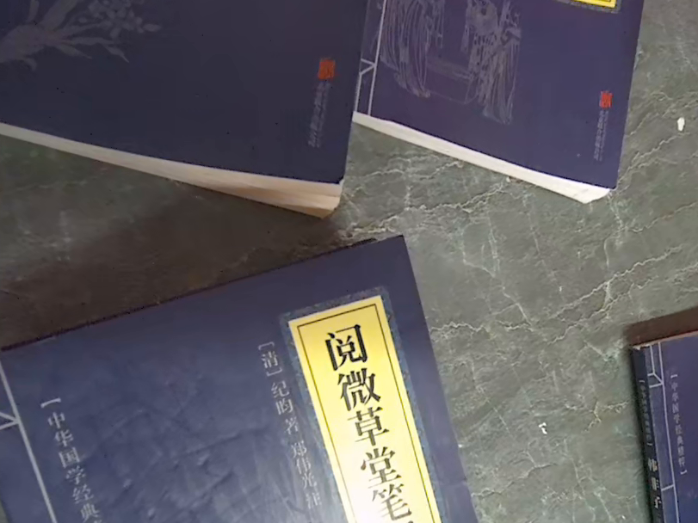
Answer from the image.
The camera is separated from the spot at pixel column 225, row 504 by 0.179 meters.
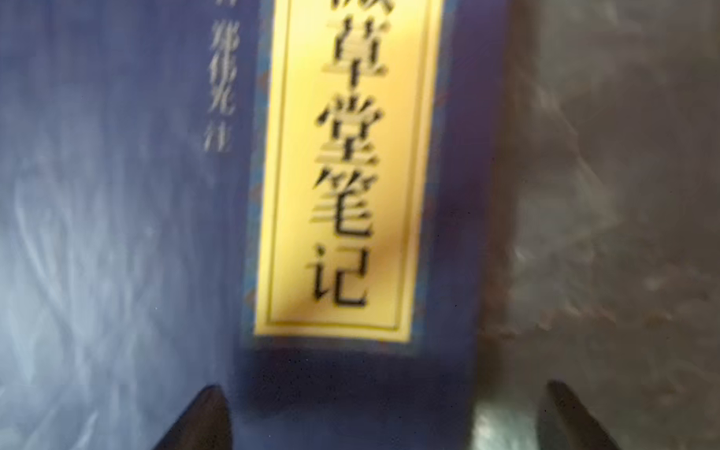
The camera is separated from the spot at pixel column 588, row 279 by 0.109 meters.
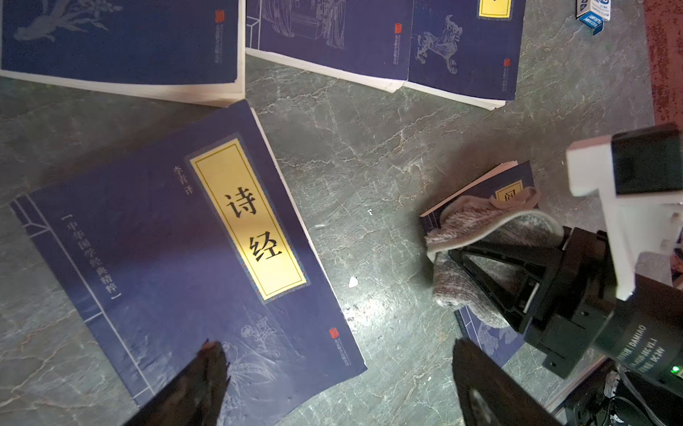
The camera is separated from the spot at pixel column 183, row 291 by 0.146 meters.
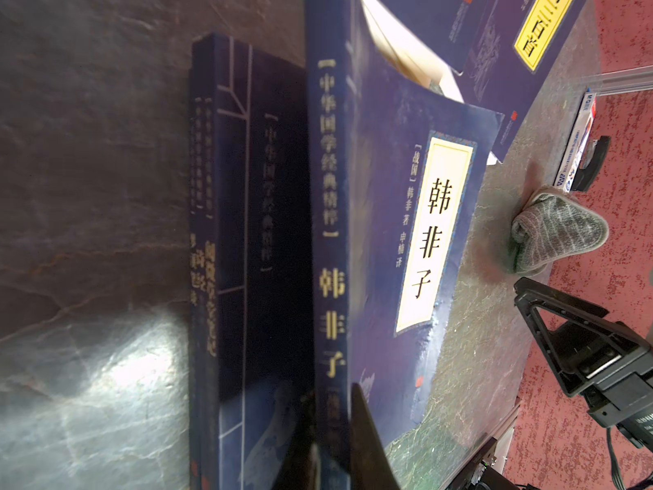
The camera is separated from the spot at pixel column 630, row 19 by 0.456 meters.
